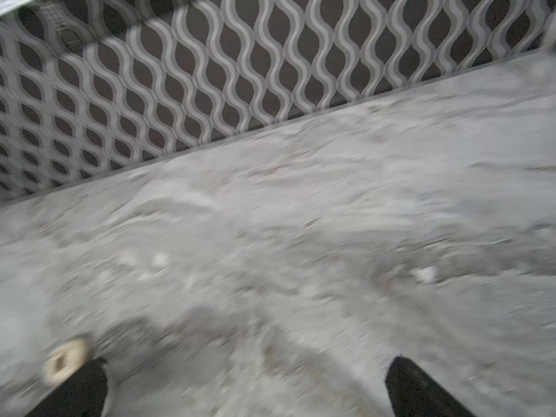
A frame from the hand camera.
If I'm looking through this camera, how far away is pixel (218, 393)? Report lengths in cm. About 31.5cm.
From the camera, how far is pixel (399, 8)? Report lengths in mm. About 472mm.
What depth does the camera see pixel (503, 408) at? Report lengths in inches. About 10.6in.
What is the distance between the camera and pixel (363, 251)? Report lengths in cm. About 37.6cm.
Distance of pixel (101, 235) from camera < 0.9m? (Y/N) Y.
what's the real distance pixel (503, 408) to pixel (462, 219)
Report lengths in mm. About 183mm.
